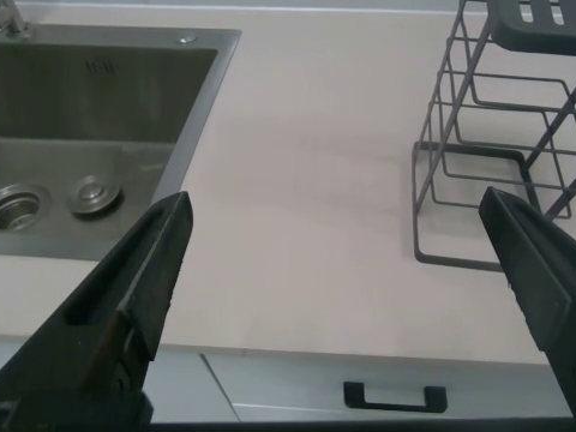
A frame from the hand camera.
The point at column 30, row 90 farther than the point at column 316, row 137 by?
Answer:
~21.6 centimetres
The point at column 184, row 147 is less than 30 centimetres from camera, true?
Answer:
no
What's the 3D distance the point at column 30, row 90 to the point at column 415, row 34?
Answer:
~65.2 centimetres
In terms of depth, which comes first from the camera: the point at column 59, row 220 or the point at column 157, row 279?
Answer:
the point at column 157, row 279
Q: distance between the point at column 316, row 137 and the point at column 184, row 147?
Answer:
~15.3 centimetres
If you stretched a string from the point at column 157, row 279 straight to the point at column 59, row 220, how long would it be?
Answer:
~62.9 centimetres
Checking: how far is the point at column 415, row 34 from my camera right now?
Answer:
~62.9 centimetres
